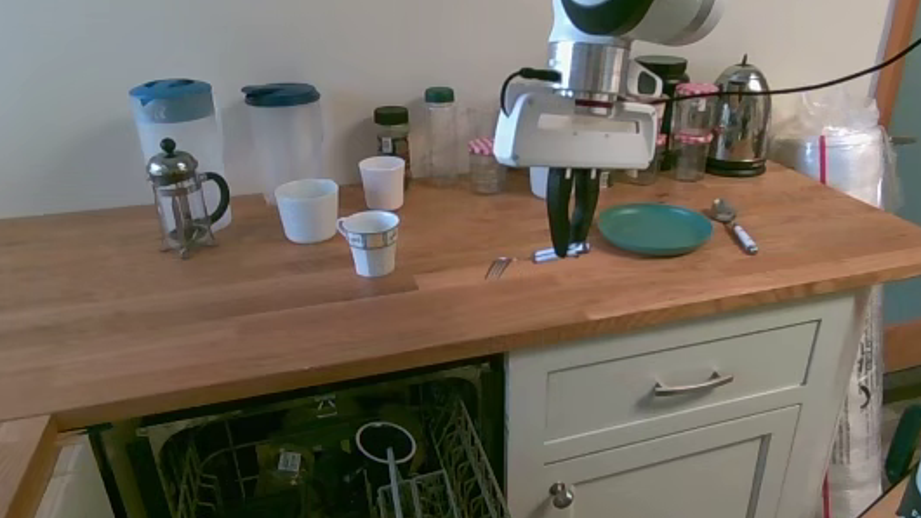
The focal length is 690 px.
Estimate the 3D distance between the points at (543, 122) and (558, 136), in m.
0.024
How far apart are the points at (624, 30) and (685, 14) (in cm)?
6.6
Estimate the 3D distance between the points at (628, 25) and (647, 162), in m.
0.231
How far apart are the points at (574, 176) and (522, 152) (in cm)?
8.0
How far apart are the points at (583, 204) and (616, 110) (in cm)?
10.6
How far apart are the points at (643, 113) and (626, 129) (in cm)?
2.6
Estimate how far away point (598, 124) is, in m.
0.735
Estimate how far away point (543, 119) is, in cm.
69.6
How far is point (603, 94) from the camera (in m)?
0.697
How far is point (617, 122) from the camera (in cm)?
74.9
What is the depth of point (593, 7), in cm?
56.9
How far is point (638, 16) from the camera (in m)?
0.572
